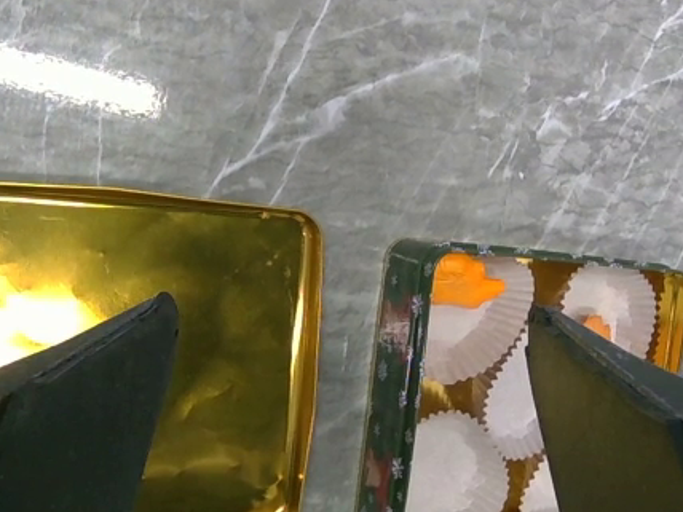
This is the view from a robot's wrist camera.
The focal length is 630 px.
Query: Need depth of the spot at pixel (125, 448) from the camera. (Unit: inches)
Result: About 4.9 in from the camera.
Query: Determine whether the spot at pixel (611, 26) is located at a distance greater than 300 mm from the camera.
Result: yep
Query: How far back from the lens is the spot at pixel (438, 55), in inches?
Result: Somewhere near 13.4 in.
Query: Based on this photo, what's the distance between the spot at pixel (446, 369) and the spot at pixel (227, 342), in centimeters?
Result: It's about 11.5 cm.
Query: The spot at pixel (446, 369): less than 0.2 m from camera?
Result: nope
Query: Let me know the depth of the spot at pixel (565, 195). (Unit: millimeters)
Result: The spot at pixel (565, 195) sits about 378 mm away.
